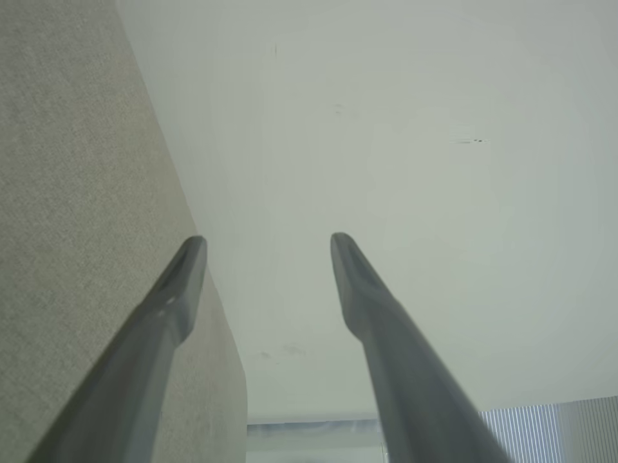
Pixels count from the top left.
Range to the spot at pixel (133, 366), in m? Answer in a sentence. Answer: The estimated depth of the spot at pixel (133, 366) from the camera is 0.063 metres.
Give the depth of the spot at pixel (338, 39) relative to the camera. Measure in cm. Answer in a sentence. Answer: The spot at pixel (338, 39) lies at roughly 48.9 centimetres from the camera.
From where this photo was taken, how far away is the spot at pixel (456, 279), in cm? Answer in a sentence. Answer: The spot at pixel (456, 279) is at a depth of 85.9 centimetres.
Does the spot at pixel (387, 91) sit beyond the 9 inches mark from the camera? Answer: Yep
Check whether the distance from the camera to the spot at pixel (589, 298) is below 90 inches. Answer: Yep
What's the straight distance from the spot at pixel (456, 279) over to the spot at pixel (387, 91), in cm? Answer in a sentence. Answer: The spot at pixel (456, 279) and the spot at pixel (387, 91) sit about 54.0 centimetres from each other.
